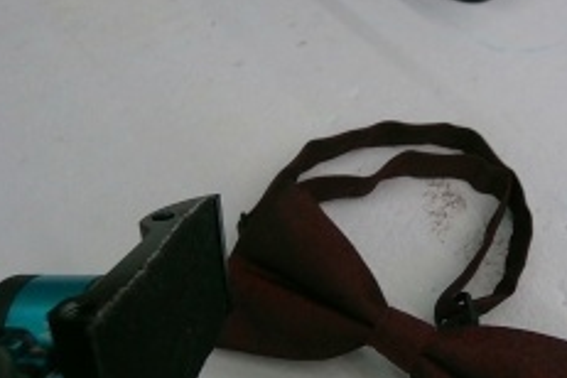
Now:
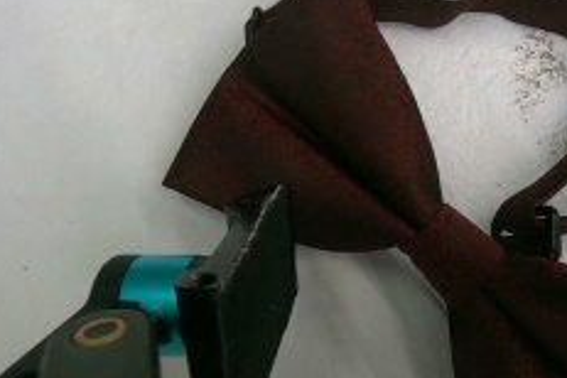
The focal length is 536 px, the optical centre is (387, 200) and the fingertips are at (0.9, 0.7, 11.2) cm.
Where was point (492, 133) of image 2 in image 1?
[420, 255]
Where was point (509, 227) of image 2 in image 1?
[445, 315]
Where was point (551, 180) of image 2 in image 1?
[464, 276]
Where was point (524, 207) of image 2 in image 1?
[449, 299]
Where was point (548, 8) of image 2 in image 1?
[437, 164]
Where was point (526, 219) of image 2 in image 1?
[453, 307]
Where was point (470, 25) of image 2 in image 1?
[388, 187]
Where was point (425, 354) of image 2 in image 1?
out of view
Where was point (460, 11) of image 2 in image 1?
[378, 180]
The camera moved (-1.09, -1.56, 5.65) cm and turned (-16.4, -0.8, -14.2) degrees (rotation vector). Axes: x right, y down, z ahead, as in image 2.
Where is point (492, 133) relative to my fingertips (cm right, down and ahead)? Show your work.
In image 1: (420, 255)
Lens distortion: small
Corrected for the turn = (420, 255) rotated by (16.4, 0.8, 14.2) degrees = (432, 109)
Disparity in x = 432 − 492 = -60 px
Pixels from centre = 432 − 387 = 45 px
Depth = (focal length × move right − pixels from centre × move ahead) / disparity = (536 × (-1.09) − 45 × 5.65) / (-60) = (-584.24 − 254.25) / (-60) = -838.49 / (-60) = 14.0 cm
Right of the camera = (x − centre x) × depth / focal length = (492 − 387) × 14.0 / 536 = 2.7 cm
Down from the camera = (y − centre y) × depth / focal length = (133 − 200) × 14.0 / 536 = -1.8 cm
From the fingertips = (right, down, depth) − fingertips = (2.7, -1.8, 14.0) − (0.9, 0.7, 11.2) = (1.8, -2.5, 2.8) cm
Between the fingers? no
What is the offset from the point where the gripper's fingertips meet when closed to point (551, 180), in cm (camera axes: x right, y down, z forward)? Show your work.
In image 1: (464, 276)
Lens distortion: small
Corrected for the turn = (464, 276) rotated by (16.4, 0.8, 14.2) degrees = (469, 141)
Disparity in x = 469 − 551 = -82 px
Pixels from centre = 469 − 387 = 82 px
Depth = (focal length × move right − pixels from centre × move ahead) / disparity = (536 × (-1.09) − 82 × 5.65) / (-82) = (-584.24 − 463.3) / (-82) = -1047.54 / (-82) = 12.8 cm
Right of the camera = (x − centre x) × depth / focal length = (551 − 387) × 12.8 / 536 = 3.9 cm
Down from the camera = (y − centre y) × depth / focal length = (180 − 200) × 12.8 / 536 = -0.5 cm
From the fingertips = (right, down, depth) − fingertips = (3.9, -0.5, 12.8) − (0.9, 0.7, 11.2) = (3.0, -1.2, 1.6) cm
Between the fingers? no
